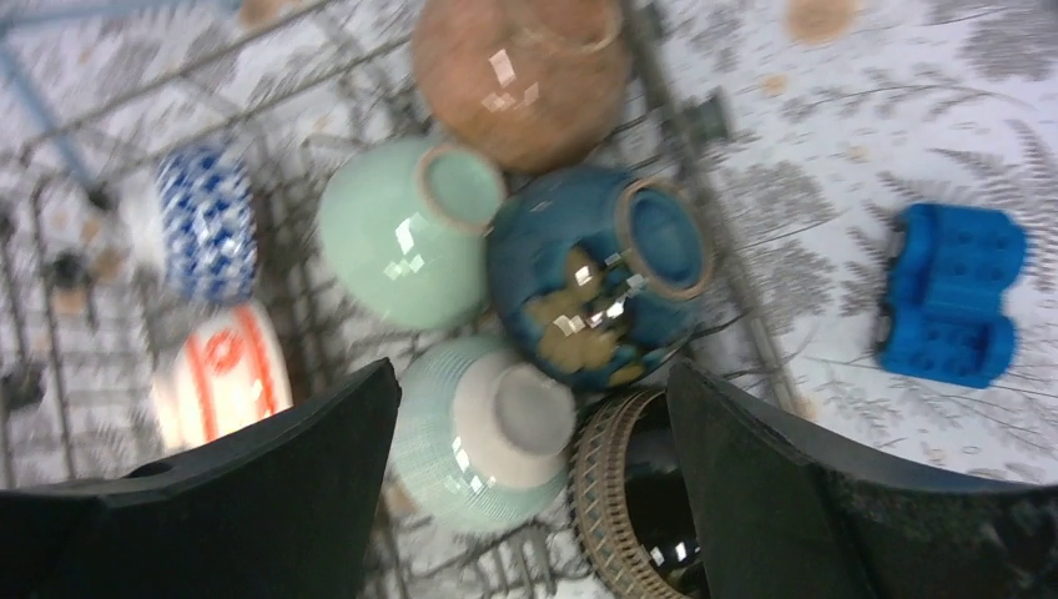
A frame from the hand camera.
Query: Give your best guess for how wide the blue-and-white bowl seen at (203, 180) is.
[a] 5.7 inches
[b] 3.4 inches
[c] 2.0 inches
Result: c
